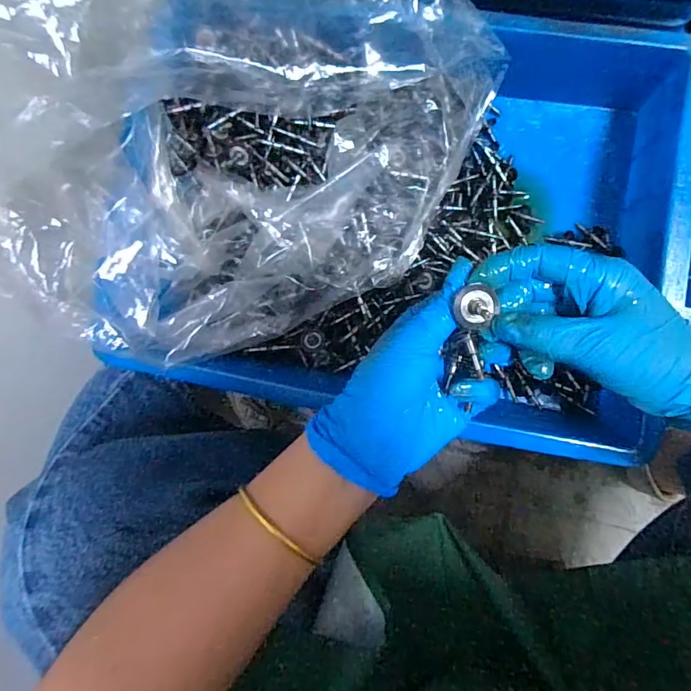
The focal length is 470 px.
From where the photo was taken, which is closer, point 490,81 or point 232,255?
point 490,81

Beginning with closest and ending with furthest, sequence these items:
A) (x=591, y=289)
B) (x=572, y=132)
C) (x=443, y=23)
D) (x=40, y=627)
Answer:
(x=591, y=289)
(x=40, y=627)
(x=443, y=23)
(x=572, y=132)

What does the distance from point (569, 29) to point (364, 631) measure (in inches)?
19.52

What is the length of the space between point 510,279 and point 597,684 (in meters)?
0.314

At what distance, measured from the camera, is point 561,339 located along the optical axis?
0.225 m

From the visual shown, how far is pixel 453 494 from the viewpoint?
721 millimetres

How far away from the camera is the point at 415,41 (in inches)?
13.33

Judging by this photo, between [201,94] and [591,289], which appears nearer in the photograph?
[591,289]

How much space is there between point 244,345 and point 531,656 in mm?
337

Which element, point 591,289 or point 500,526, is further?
point 500,526

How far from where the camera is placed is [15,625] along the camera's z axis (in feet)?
1.005

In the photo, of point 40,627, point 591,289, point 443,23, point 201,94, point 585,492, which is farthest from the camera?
point 585,492

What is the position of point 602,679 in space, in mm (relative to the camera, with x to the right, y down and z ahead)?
(188, 238, 361)

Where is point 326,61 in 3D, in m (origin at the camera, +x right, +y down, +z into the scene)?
(-0.018, -0.271, 0.420)

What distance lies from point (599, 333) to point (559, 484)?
0.565m

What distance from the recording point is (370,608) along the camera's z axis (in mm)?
359

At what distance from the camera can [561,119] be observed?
44.4cm

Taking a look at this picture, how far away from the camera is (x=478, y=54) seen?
1.177ft

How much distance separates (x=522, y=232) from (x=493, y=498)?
42.5cm

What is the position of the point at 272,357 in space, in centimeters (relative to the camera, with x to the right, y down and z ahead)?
(-6.8, 0.7, 48.0)

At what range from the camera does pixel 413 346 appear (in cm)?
25.9

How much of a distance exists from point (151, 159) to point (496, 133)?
341mm

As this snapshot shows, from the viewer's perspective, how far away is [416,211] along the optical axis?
0.434m
